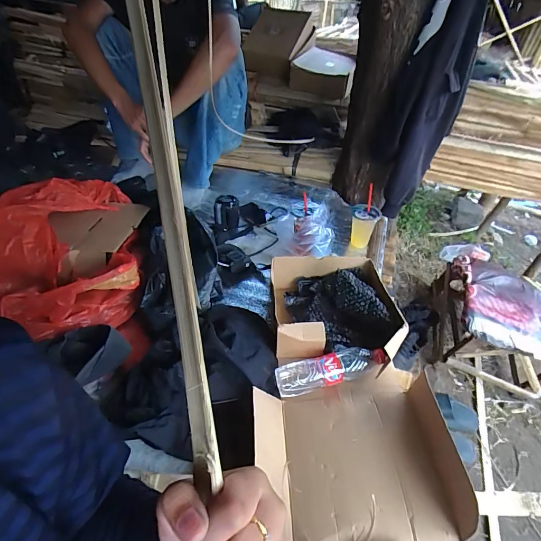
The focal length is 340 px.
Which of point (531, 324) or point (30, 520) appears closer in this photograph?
point (30, 520)

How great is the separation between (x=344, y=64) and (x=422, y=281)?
1.03 metres

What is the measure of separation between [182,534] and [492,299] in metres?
1.43

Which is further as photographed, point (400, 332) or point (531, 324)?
point (531, 324)

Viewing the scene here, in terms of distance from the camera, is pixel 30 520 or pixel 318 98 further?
pixel 318 98

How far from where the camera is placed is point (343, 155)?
52.99 inches

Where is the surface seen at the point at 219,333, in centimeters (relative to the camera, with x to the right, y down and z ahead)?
(-10.3, 12.8, 69.6)

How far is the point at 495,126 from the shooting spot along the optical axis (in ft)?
4.89

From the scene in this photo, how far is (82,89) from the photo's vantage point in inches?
60.82

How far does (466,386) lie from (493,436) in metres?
0.19

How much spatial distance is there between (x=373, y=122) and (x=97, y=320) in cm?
102.4

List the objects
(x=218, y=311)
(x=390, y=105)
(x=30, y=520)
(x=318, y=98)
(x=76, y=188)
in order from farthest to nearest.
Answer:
1. (x=318, y=98)
2. (x=390, y=105)
3. (x=76, y=188)
4. (x=218, y=311)
5. (x=30, y=520)

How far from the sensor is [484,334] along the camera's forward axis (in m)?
1.18

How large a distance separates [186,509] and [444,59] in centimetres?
111.9

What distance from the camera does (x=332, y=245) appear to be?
1132mm

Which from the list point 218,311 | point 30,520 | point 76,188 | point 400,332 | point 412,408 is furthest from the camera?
point 76,188

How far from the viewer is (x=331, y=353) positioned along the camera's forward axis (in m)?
0.70

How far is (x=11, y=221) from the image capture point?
791 millimetres

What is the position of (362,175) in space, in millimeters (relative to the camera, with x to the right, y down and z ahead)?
(333, -341, 1247)

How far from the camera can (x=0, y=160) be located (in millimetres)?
1315

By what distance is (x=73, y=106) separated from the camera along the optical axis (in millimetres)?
1626

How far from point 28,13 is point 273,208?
5.551 ft

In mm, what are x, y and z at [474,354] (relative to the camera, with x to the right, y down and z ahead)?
(750, 311, 1244)
